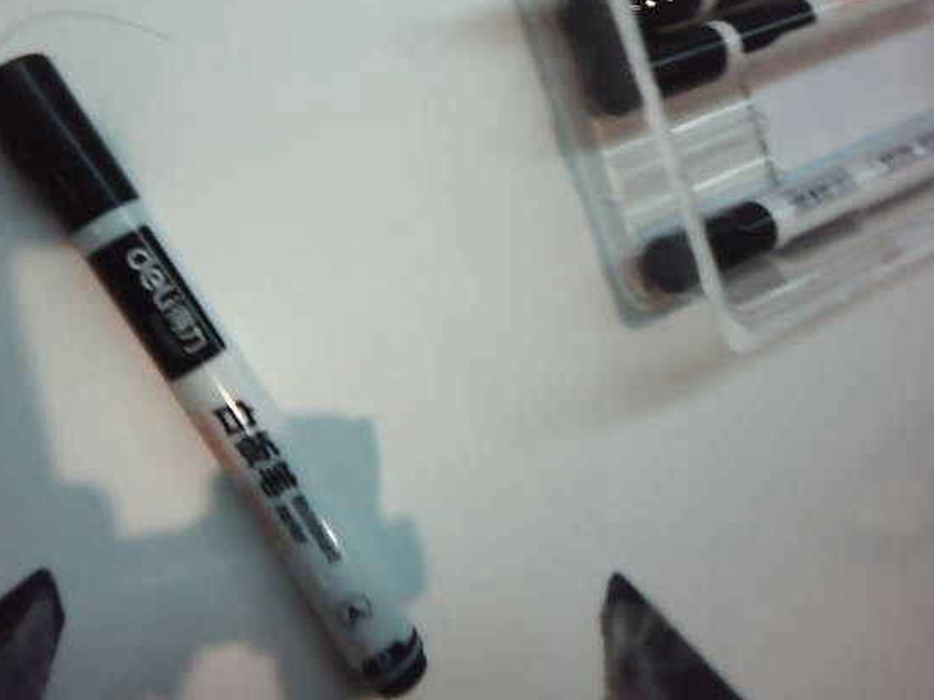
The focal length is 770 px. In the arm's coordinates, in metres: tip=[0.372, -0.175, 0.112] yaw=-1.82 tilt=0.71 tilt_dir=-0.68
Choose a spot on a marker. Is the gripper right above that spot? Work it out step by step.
Marker: pixel (21, 98)
Going straight down, the gripper lands at: (245, 519)
Offset right in the image: about -0.045 m
Offset up in the image: about 0.076 m
Image right, in the arm's axes = (cos(yaw), sin(yaw)) = (cos(-1.82), sin(-1.82)) = (-0.247, -0.969)
Image up, in the arm's axes = (-sin(yaw), cos(yaw)) = (0.969, -0.247)
Move = offset right * image right + offset up * image up = -0.045 * (-0.247, -0.969) + 0.076 * (0.969, -0.247) = (0.085, 0.025) m
New position = tip + move = (0.372, -0.175) + (0.085, 0.025) = (0.457, -0.150) m
Distance to move = sqrt(0.085^2 + 0.025^2) = 0.089 m
Lined up (within 0.02 m)? 0.089 >= 0.02, so no
